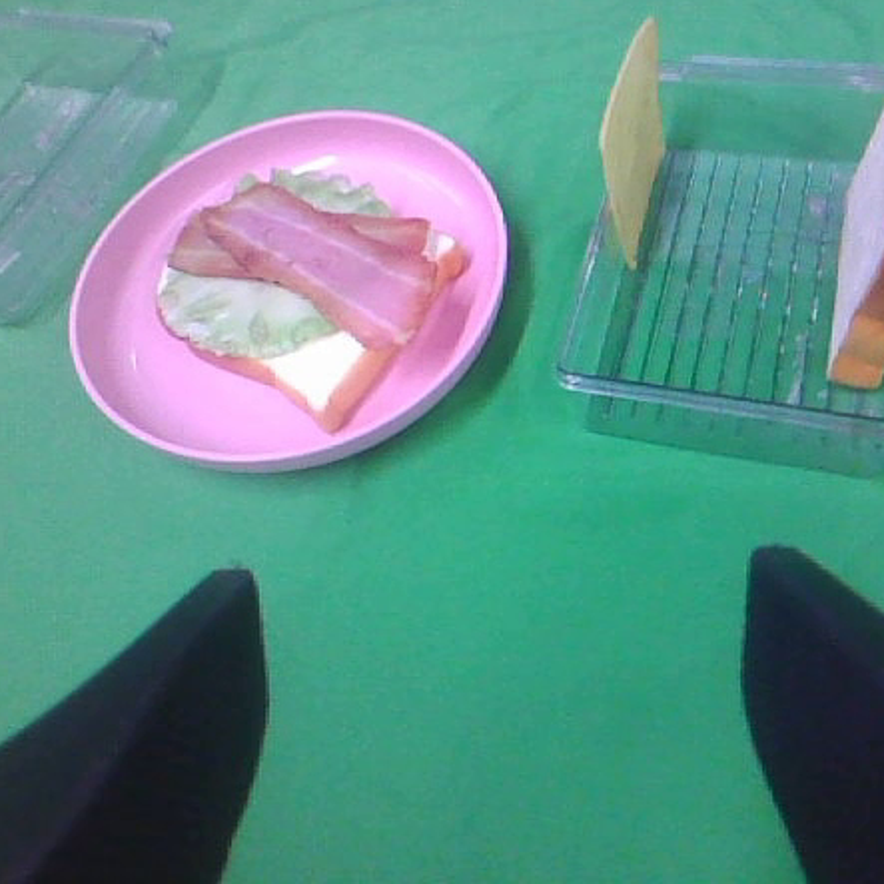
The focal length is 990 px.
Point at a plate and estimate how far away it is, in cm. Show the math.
Position in the image: (210, 416)
Opposite edges: (83, 380), (500, 208)
Apparent span = √((500 - 83)² + (380 - 208)²) = 451 px
Real span ≈ 20.1 cm
Depth = focal length × real span / apparent span = 990 × 20.1 / 451 = 44.1 cm
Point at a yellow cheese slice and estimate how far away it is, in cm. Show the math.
Position in the image: (631, 140)
Opposite edges: (631, 42), (631, 266)
Apparent span = 266 - 42 = 224 px
Real span ≈ 9.8 cm
Depth = focal length × real span / apparent span = 990 × 9.8 / 224 = 43.3 cm
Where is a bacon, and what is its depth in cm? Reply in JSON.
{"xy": [370, 284], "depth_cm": 44.3}
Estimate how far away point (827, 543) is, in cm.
37.5
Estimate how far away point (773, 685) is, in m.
0.11
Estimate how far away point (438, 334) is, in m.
0.46
